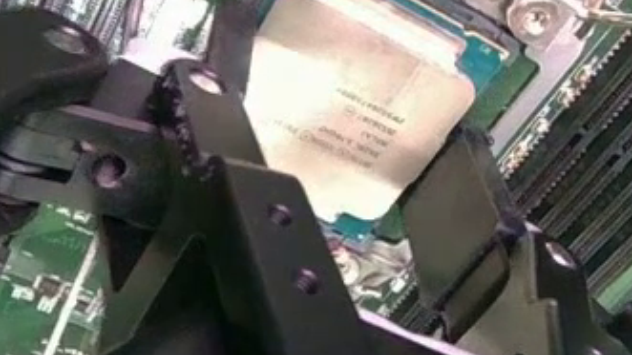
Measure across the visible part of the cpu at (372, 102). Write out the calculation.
True size: about 4.4 cm
Opposite edges: (261, 23), (438, 149)
Size in pixels = sqrt((438 - 261)^2 + (149 - 23)^2) = 217 px
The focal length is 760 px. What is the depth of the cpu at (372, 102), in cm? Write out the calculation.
Depth = focal length * true size / size in pixels = 760 * 4.4 / 217 = 15.4 cm
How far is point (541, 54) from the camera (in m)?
0.15
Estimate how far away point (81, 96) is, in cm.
10.6
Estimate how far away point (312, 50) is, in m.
0.14
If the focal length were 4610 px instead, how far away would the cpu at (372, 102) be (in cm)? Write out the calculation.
Depth = focal length * true size / size in pixels = 4610 * 4.4 / 217 = 93.5 cm
